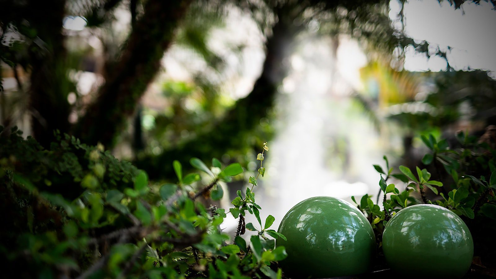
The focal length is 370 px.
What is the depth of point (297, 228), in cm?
76.5
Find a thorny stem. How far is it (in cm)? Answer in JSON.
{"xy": [241, 217], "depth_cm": 75.9}
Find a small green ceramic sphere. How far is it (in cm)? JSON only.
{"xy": [428, 243], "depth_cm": 69.4}
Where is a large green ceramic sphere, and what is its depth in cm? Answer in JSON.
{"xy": [326, 239], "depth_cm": 73.0}
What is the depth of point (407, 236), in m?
0.712
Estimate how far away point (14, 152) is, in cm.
73.0
